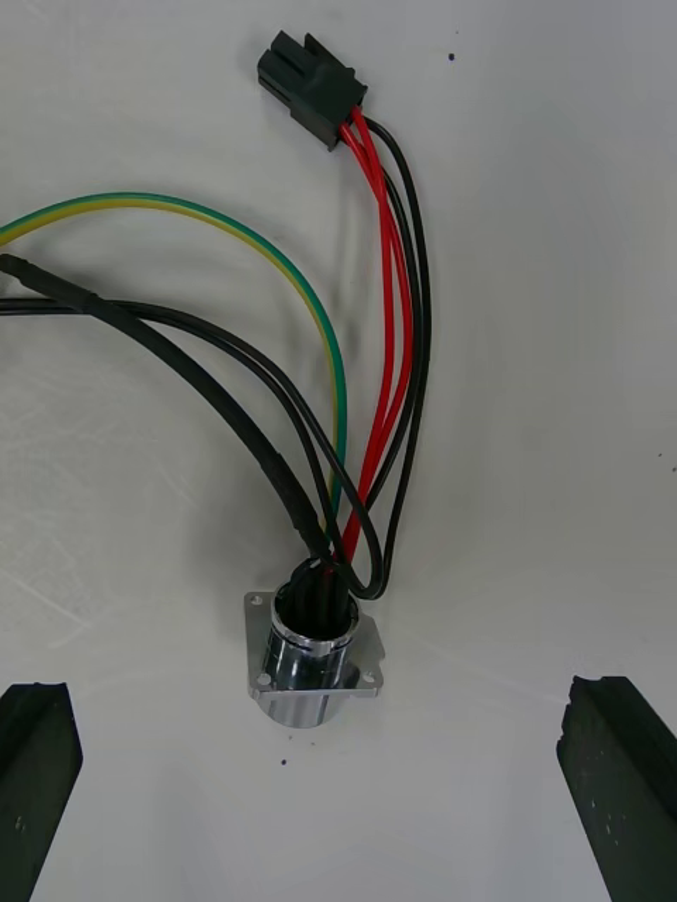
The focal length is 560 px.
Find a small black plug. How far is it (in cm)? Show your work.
Location: (310, 92)
Edges: (270, 48), (348, 116)
Apparent size = √((348 - 270)² + (116 - 48)²) = 103 px
Physical size ≈ 2.4 cm
Depth = focal length · physical size / apparent size = 560 · 2.4 / 103 = 13.0 cm
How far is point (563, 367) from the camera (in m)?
0.14
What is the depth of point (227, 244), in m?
0.14
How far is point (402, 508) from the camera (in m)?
0.15
